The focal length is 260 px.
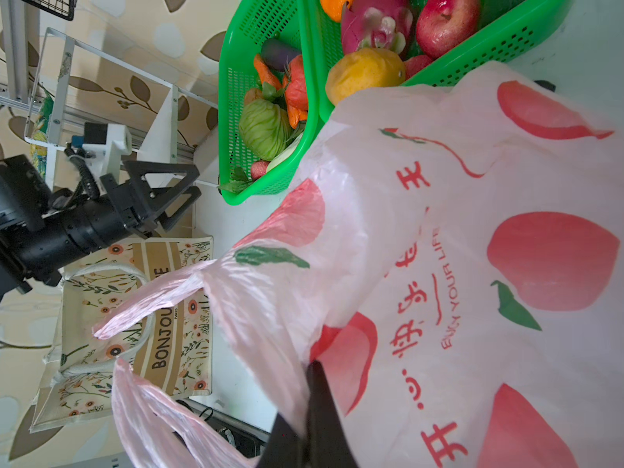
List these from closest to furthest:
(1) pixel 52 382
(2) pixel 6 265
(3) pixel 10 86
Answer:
(2) pixel 6 265
(1) pixel 52 382
(3) pixel 10 86

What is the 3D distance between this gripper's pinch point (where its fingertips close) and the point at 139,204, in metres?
0.287

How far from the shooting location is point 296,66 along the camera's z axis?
38.3 cm

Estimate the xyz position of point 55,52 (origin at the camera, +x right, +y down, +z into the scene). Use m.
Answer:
(-0.559, -0.369, 0.548)

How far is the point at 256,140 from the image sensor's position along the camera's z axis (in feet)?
1.402

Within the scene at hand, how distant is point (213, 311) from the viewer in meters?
0.085

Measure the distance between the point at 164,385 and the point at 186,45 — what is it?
0.700 meters

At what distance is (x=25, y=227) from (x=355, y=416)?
37.6cm

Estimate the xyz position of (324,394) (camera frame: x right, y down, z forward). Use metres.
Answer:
(0.004, 0.043, 0.076)

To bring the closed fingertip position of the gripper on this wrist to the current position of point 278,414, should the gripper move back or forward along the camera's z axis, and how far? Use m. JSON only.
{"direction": "back", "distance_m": 0.027}

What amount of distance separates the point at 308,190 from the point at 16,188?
0.331 m

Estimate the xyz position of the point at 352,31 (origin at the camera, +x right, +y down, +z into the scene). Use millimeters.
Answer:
(46, -219, 298)

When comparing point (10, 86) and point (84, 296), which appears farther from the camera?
point (10, 86)

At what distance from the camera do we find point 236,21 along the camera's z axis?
0.508m

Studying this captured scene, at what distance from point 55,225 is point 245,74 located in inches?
17.83

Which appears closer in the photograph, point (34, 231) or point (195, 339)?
point (34, 231)

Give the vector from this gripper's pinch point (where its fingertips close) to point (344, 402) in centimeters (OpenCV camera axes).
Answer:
(1.6, 1.6, 1.3)

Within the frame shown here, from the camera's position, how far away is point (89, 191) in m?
0.306

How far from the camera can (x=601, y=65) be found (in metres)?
0.220

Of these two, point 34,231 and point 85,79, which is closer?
point 34,231

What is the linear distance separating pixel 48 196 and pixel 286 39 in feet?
1.544

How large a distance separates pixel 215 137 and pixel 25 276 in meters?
0.579

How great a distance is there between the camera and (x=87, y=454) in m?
0.611

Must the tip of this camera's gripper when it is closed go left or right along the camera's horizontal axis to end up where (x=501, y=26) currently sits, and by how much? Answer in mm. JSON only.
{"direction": "right", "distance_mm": 141}

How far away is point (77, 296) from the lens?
47.4cm

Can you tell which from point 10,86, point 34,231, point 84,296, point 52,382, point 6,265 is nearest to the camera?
point 6,265

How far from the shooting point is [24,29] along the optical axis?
0.481 meters
